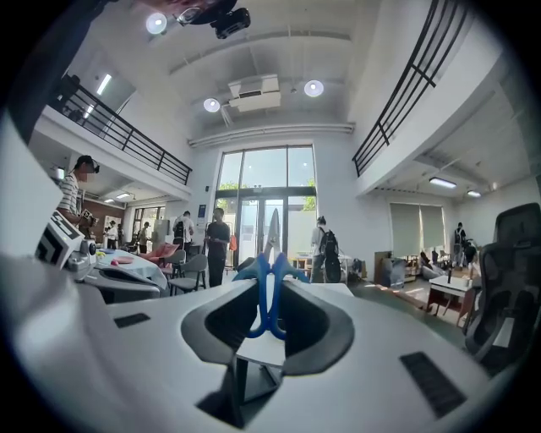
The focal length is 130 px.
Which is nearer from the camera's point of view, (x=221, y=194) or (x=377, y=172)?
(x=377, y=172)

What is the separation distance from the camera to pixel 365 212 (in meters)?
3.248

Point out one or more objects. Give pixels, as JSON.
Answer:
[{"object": "scissors", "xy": [268, 292]}]

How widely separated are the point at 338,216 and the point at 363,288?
198.9cm

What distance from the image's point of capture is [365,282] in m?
2.654

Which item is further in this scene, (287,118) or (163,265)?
(287,118)

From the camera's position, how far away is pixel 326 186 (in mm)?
3557

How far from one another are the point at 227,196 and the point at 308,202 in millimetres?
2672

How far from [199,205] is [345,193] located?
4.746m

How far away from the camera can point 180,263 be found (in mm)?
1842

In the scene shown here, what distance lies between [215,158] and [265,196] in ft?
8.167

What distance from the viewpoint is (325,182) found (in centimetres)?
358.9

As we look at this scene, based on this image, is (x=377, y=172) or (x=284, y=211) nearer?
(x=377, y=172)

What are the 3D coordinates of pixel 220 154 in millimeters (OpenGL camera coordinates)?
(-2020, 2397, -4421)

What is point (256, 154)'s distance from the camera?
4.408 meters

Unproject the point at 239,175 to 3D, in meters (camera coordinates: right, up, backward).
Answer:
(-1.166, 1.451, -4.304)

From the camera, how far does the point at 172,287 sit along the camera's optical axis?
1335mm

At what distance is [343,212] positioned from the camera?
3353 mm
